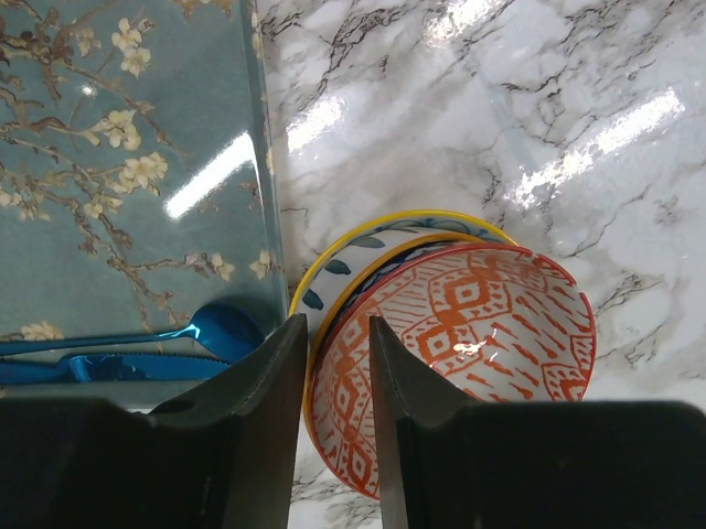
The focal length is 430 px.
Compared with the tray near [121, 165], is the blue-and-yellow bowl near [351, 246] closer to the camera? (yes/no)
Yes.
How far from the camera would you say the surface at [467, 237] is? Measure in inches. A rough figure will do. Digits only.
7
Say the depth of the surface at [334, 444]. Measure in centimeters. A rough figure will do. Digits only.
17
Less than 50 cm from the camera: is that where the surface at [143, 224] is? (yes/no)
Yes.
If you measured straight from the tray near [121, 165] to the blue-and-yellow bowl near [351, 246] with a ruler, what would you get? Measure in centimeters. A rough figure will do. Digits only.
14
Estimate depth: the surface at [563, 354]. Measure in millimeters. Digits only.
183
